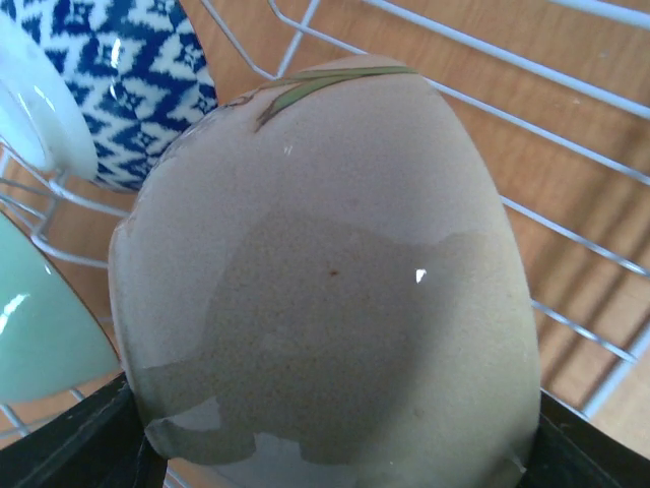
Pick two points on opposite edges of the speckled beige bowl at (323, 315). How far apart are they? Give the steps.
Real size ~ 7.0 cm
Opposite edges: (110, 271), (522, 271)
Size in the image = 522 - 110 = 412 px
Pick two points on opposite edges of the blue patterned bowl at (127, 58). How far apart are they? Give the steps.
Real size ~ 4.9 cm
Opposite edges: (71, 94), (196, 38)
Size in the image = sqrt((196 - 71)**2 + (94 - 38)**2) = 137 px
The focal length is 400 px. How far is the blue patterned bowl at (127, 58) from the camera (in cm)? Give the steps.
Distance from the camera = focal length * real size / size in the image = 400 * 4.9 / 137 = 14.3 cm
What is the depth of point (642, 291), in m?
0.15
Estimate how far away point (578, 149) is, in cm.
15.8
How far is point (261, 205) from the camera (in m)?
0.06
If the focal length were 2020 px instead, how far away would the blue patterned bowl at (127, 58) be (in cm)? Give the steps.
Distance from the camera = focal length * real size / size in the image = 2020 * 4.9 / 137 = 72.2 cm
